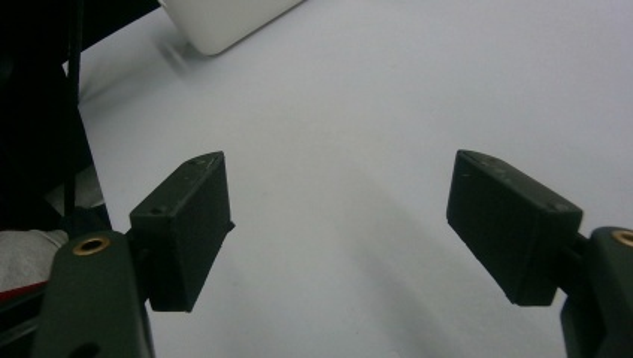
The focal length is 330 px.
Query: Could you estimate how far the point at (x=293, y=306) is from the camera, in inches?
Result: Depth: 6.6 inches.
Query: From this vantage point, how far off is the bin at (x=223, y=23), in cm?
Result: Its depth is about 32.7 centimetres.
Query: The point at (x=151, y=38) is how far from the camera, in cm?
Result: 42.8 centimetres.
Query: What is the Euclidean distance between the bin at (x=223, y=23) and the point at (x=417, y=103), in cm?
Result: Just about 21.8 centimetres.
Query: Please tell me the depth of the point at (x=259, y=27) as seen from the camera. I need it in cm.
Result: Close to 35.7 centimetres.
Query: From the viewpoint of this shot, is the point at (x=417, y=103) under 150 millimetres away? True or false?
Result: false
